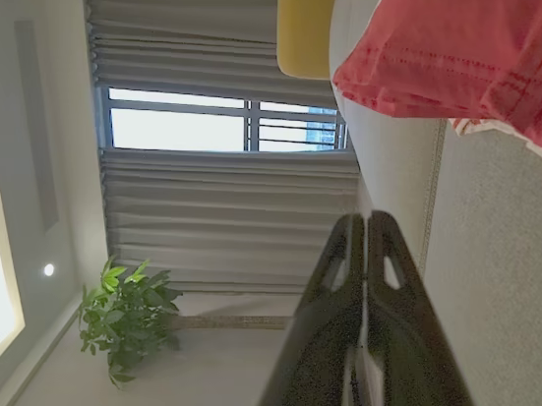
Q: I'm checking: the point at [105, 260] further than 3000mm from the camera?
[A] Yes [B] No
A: [A]
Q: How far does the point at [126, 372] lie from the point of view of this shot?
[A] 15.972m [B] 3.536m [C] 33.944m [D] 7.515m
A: [B]
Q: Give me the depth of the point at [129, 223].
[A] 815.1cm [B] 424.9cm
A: [B]
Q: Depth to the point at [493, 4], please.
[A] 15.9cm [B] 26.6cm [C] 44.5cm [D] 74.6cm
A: [A]
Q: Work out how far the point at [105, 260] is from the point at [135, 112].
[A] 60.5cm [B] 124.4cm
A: [B]
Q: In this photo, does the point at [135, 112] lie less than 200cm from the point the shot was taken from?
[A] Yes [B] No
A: [B]
